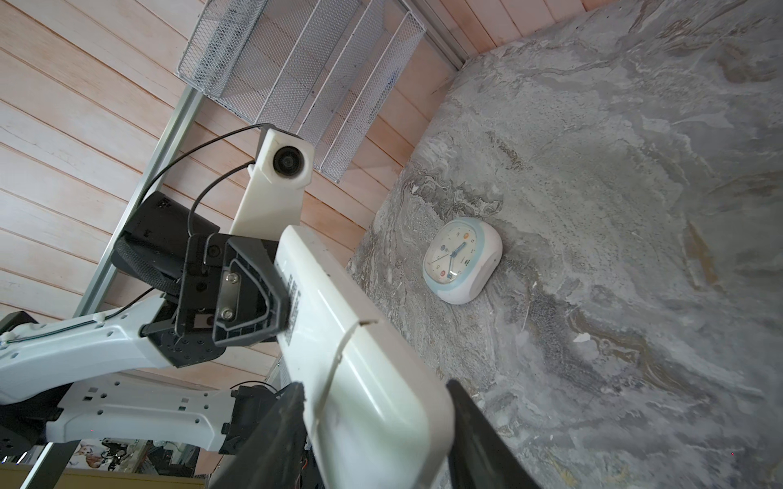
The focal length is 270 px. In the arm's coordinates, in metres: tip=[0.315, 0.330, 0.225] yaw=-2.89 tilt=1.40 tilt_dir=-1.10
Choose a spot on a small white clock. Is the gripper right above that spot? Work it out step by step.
Small white clock: at (462, 260)
Going straight down, the gripper lands at: (369, 395)
Gap right in the picture ≈ -0.036 m, ignoring height (the point only appears right of the landing spot because of the viewpoint)
Gap up in the picture ≈ 0.187 m
Picture right, in the arm's axes = (cos(yaw), sin(yaw)) = (cos(-2.89), sin(-2.89)) = (-0.969, -0.249)
Picture up, in the arm's axes = (-sin(yaw), cos(yaw)) = (0.249, -0.969)
Move = gap right × picture right + gap up × picture up = -0.036 × (-0.969, -0.249) + 0.187 × (0.249, -0.969) = (0.081, -0.172) m
Goal = tip + move = (0.315, 0.330) + (0.081, -0.172) = (0.396, 0.158) m
Length of the move = √(0.081² + (-0.172)²) = 0.190 m
Lined up (within 0.02 m)? 0.190 ≥ 0.02, so no
